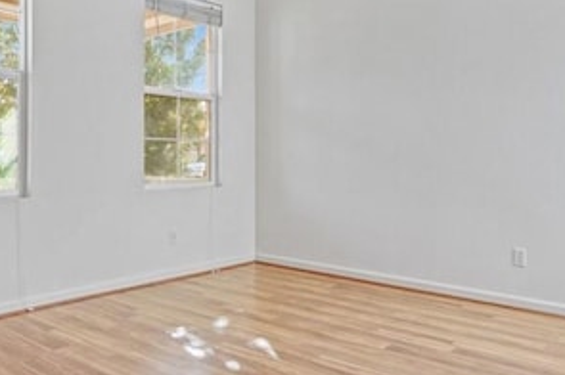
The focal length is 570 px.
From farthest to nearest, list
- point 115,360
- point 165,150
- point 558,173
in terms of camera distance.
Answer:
point 165,150 → point 558,173 → point 115,360

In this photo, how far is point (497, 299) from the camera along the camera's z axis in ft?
13.2

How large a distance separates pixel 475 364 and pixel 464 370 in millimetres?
114

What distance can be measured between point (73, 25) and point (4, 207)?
1.33 meters

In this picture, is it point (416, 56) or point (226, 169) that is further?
point (226, 169)

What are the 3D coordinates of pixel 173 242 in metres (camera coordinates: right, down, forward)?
(-0.91, 0.44, 4.72)

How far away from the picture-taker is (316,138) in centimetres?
501

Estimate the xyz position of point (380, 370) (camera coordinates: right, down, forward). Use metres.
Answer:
(0.46, 0.86, 2.75)

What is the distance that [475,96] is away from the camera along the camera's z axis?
4.07 m

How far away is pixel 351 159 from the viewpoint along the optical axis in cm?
478

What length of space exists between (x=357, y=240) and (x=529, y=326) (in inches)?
62.1

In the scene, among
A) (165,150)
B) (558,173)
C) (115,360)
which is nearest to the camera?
(115,360)

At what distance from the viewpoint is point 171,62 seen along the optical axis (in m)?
4.69

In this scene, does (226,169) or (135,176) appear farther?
(226,169)

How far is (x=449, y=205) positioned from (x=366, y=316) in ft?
3.71

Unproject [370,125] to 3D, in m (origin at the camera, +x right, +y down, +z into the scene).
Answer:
(0.72, -0.52, 4.65)

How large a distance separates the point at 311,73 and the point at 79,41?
2020 millimetres

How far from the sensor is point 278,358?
289cm

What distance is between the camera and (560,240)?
375cm

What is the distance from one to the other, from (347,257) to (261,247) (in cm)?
100

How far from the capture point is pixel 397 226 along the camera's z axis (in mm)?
4526

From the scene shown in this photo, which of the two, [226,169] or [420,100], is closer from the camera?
[420,100]

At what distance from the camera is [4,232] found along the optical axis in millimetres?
3607
